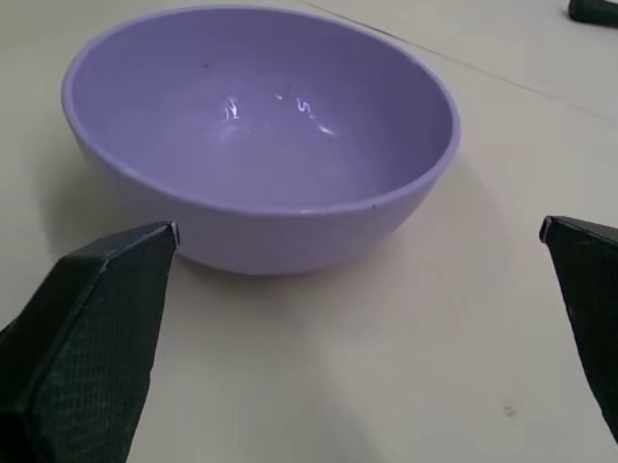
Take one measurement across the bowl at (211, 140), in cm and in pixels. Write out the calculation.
Physical span ≈ 11.4 cm
Endpoints: (76, 140), (459, 140)
Span in the image = 459 - 76 = 383 px
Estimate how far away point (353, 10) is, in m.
0.376
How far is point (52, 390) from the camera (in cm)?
5.9
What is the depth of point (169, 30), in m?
0.214
